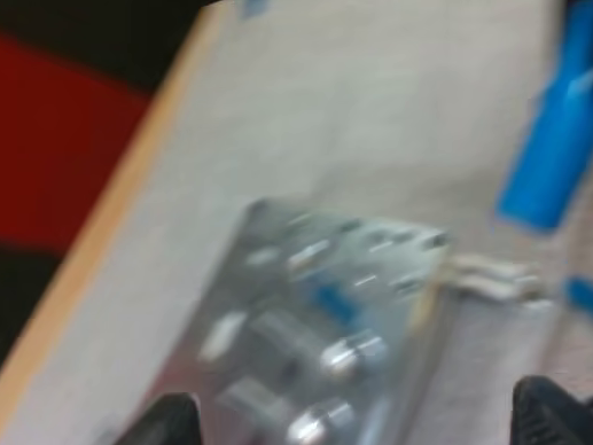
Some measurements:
The range from the camera to the point at (x=147, y=15) is 1.178 m.
The range from the camera to the point at (x=134, y=247) is 0.713 m.
The range from the camera to the point at (x=4, y=187) is 1.014 m.
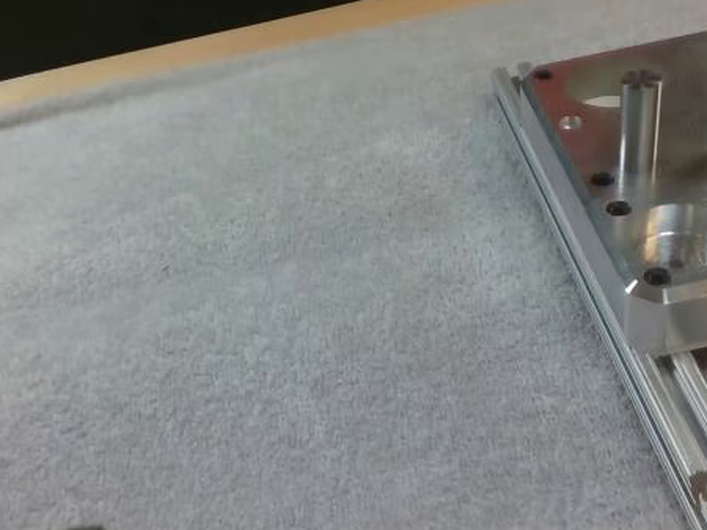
The range from the camera to the point at (x=113, y=117) is 0.649 m.
The range from the camera to the point at (x=432, y=526) is 0.370 m.
The range from the camera to the point at (x=54, y=346) is 0.486 m.
